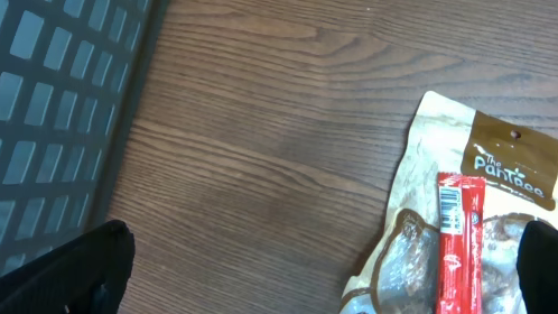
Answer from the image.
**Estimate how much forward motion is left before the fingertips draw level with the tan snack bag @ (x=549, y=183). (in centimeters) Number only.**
15.0

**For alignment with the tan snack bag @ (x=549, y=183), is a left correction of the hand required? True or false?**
false

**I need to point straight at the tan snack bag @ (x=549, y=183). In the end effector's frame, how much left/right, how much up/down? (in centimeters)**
right: 17.1; down: 9.4

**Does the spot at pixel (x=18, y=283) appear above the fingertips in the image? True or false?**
false

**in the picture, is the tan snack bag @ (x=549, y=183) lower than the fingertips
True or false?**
false

